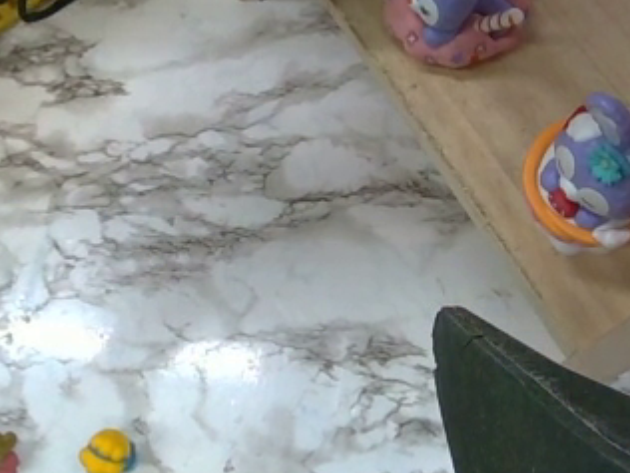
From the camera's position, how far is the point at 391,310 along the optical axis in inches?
22.02

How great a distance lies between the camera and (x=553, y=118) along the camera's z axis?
36.3 centimetres

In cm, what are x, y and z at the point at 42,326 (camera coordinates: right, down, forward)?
(-20.4, 6.7, 57.1)

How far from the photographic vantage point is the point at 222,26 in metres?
0.637

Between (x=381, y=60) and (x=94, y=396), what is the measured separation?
32.6 centimetres

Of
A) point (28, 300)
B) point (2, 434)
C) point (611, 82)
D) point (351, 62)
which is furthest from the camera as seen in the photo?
point (351, 62)

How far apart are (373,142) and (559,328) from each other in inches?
11.42

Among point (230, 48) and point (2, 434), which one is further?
point (230, 48)

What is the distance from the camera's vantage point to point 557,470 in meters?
0.095

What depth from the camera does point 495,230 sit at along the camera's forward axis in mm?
349

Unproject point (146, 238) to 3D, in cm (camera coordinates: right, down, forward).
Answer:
(-12.8, 0.1, 58.6)

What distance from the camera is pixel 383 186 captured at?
0.587 m

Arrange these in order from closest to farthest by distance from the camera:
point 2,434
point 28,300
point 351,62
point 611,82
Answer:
point 611,82, point 2,434, point 28,300, point 351,62

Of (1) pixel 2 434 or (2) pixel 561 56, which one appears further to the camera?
(1) pixel 2 434

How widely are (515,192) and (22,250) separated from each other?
0.394m

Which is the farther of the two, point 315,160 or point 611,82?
point 315,160

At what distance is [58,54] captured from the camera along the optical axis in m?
0.640

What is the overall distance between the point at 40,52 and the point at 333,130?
10.24 inches

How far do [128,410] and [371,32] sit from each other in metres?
0.320

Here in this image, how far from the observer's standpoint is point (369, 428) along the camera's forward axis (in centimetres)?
53.7

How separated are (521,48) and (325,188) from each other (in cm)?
23.8

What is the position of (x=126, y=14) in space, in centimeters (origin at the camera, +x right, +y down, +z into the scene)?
(-15.9, -18.7, 64.7)

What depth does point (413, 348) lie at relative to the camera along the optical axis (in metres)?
0.551
